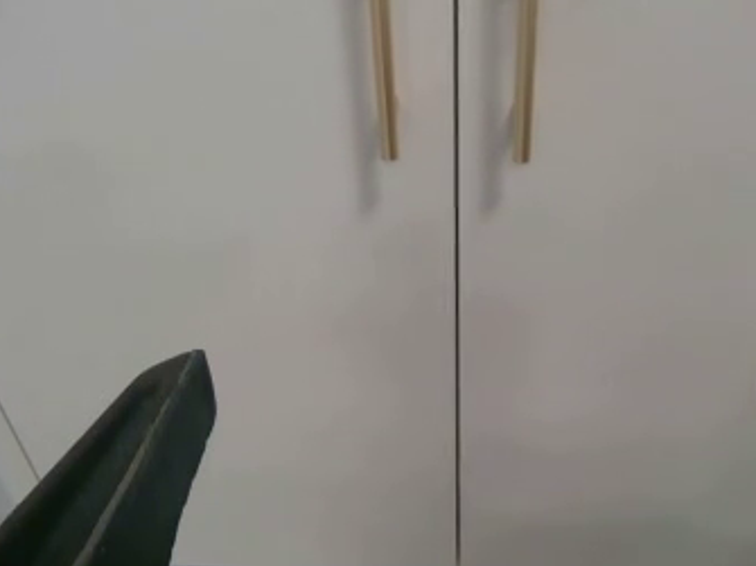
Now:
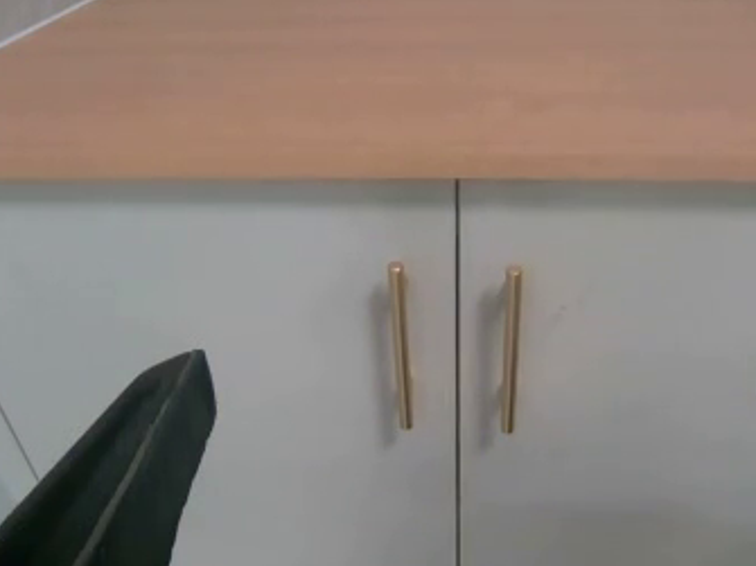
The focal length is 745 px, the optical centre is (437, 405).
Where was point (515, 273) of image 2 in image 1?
out of view
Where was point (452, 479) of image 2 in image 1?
[449, 262]
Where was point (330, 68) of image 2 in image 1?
out of view
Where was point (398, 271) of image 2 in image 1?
out of view
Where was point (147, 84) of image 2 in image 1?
out of view
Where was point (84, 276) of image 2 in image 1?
out of view
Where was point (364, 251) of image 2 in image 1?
out of view
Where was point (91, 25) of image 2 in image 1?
out of view
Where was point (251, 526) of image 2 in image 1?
[203, 343]
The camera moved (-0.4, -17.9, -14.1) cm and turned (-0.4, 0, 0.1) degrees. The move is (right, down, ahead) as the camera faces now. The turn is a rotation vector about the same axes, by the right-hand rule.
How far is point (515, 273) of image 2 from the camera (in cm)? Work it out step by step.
In image 1: out of view, so can't triangulate
Estimated depth ~ 52.3 cm
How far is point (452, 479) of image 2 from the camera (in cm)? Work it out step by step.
In image 1: (449, 262)
Lens distortion: small
Without the rotation = (449, 262) rotated by (0.4, 0, -0.1) degrees = (449, 257)
Parallax in y = 257 - 479 = -222 px
Pixels from centre = 257 - 405 = -148 px
Depth = (focal length * move down - pixels from centre * move ahead) / parallax = (745 * (-17.9) - (-148) * (-14.1)) / (-222) = (-13335.5 - 2086.8) / (-222) = -15422.3 / (-222) = 69.5 cm
